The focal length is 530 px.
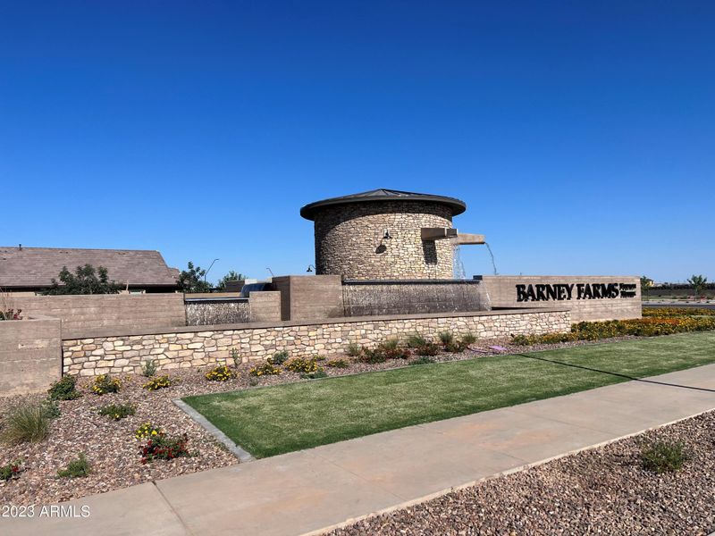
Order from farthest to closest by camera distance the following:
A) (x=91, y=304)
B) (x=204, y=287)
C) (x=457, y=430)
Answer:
(x=204, y=287) > (x=91, y=304) > (x=457, y=430)

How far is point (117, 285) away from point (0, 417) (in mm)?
24165

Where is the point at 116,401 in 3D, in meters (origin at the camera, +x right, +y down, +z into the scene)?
(-4.52, 2.50, 9.85)

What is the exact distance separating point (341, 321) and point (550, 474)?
1038 centimetres

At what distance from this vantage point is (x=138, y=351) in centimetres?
1266

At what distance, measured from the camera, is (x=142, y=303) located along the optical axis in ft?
53.7

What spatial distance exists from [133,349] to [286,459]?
24.7 feet

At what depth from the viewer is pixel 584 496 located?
17.8 feet

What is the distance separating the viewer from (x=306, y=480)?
5.84 m

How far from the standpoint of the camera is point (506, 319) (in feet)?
64.2

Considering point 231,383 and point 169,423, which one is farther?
point 231,383

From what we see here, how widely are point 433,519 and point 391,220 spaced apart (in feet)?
70.5

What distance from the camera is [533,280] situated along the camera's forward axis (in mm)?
25531

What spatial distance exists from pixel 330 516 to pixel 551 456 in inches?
120

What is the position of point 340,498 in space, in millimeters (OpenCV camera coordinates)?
(-167, 2328, 5316)

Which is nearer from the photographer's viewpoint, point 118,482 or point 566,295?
point 118,482

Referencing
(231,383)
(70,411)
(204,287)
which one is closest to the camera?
(70,411)

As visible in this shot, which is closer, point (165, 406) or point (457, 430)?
point (457, 430)

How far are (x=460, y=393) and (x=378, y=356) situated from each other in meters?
4.31

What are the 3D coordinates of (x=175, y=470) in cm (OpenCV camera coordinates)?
(-219, 243, 632)

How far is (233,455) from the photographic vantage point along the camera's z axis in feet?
22.3

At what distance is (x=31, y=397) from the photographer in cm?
1041

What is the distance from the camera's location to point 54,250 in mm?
38281
